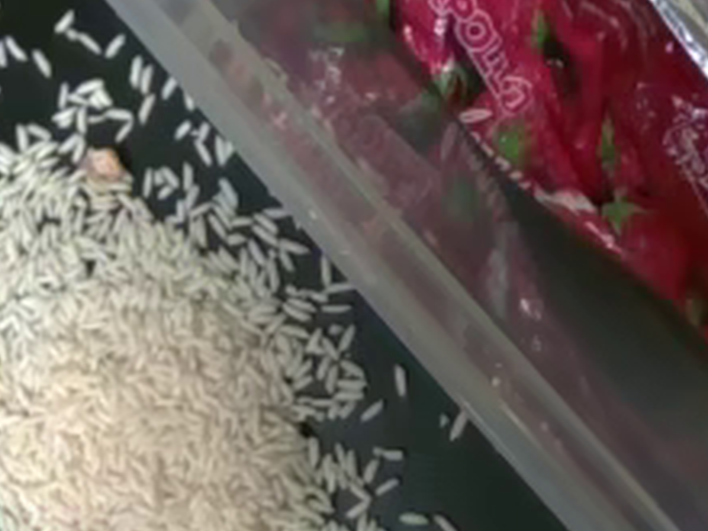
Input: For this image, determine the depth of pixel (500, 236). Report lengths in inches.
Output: Approx. 7.2 inches.
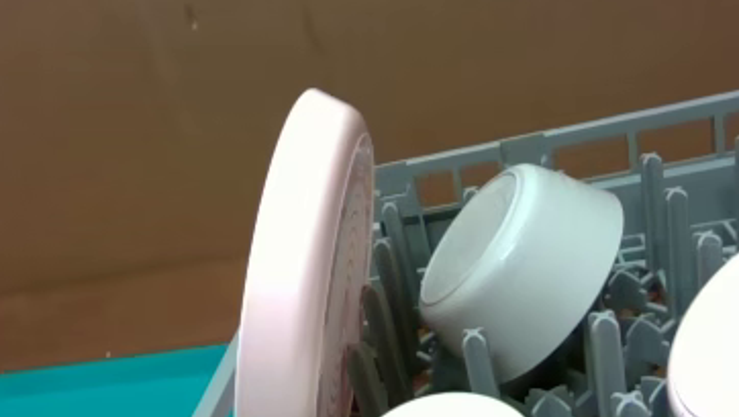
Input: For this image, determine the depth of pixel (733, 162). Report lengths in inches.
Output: Approx. 16.3 inches.
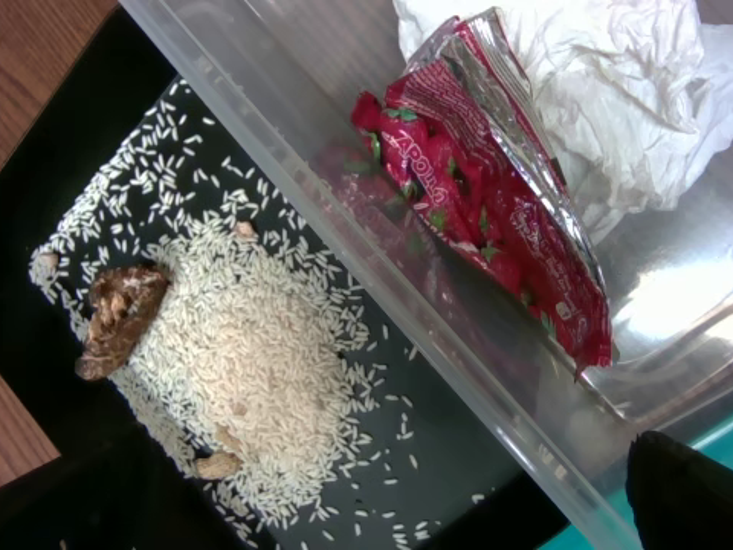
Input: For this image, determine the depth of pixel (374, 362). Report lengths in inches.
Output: Approx. 9.1 inches.
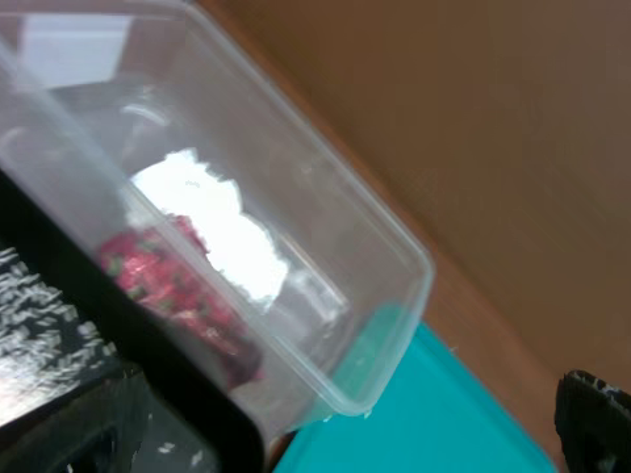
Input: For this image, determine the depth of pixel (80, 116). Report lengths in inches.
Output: Approx. 13.9 inches.
